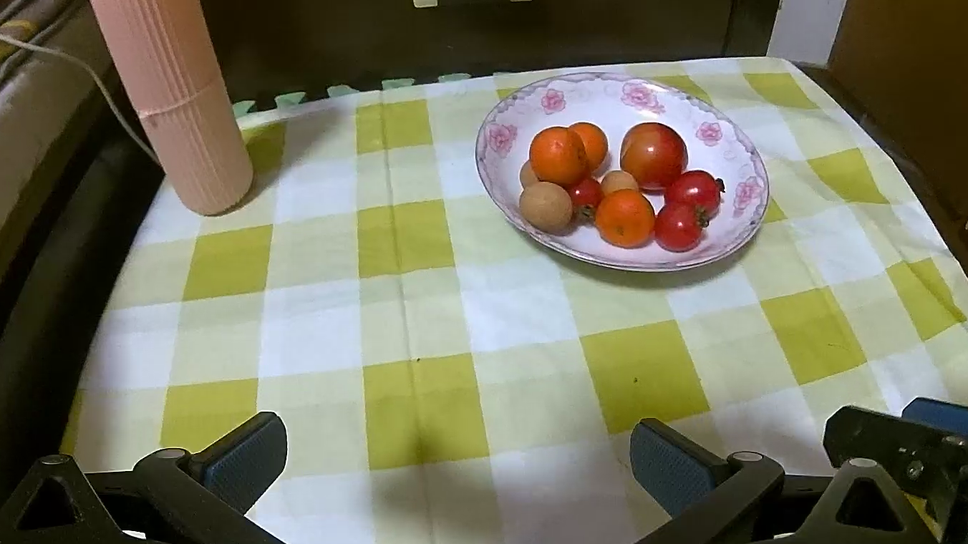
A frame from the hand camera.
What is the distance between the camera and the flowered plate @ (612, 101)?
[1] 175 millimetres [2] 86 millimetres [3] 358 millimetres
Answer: [3] 358 millimetres
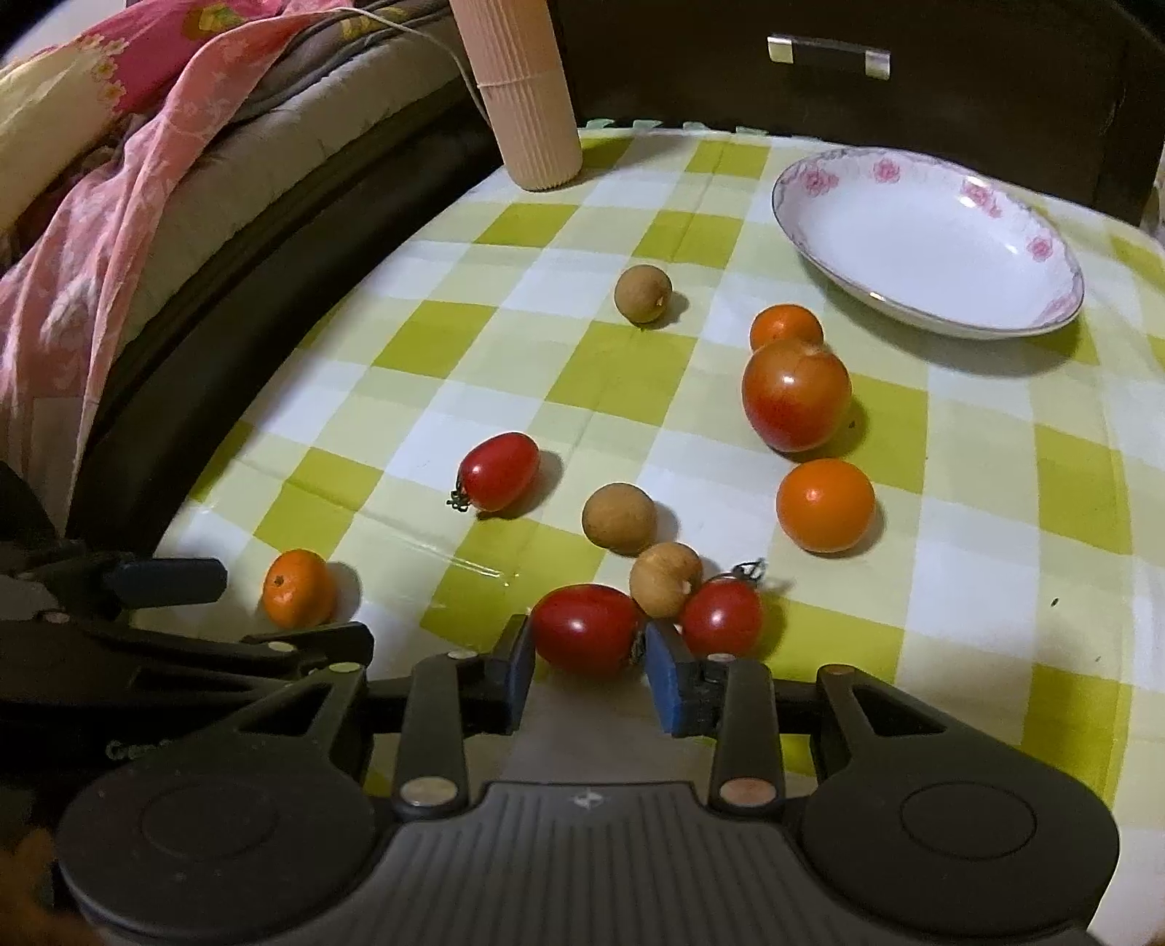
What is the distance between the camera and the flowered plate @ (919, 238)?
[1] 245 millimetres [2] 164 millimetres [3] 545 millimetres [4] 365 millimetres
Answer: [1] 245 millimetres
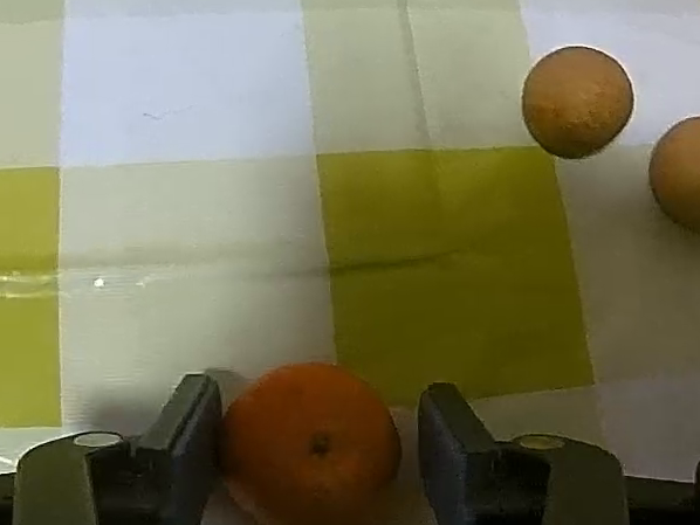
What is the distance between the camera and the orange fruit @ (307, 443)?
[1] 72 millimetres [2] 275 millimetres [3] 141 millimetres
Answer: [3] 141 millimetres
